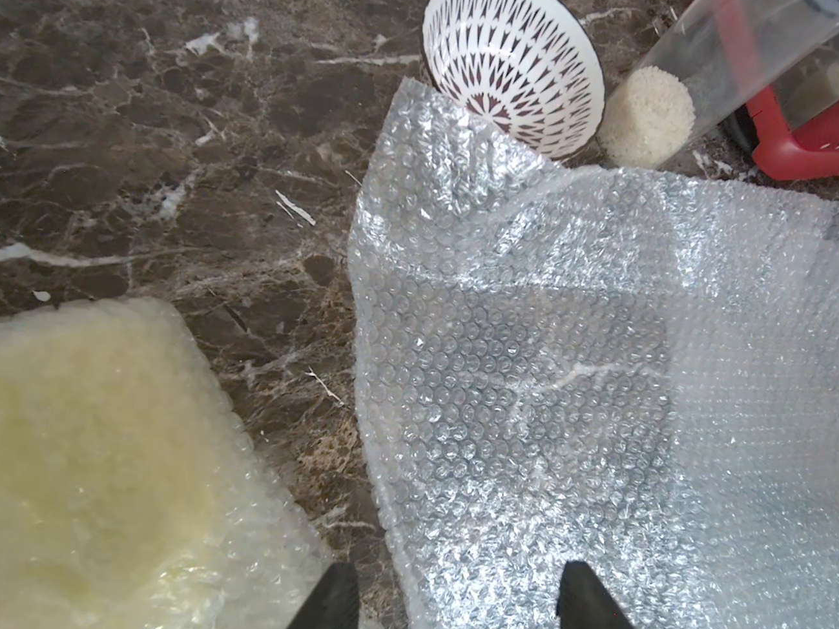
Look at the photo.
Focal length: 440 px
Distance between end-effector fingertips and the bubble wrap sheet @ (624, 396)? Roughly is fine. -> Something like 0.23 metres.
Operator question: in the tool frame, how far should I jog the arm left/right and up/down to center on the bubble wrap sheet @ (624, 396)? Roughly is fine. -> You'd move 0.11 metres right and 0.08 metres down.
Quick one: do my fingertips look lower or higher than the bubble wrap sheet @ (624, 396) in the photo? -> In the photo, the fingertips appear lower than the bubble wrap sheet @ (624, 396).
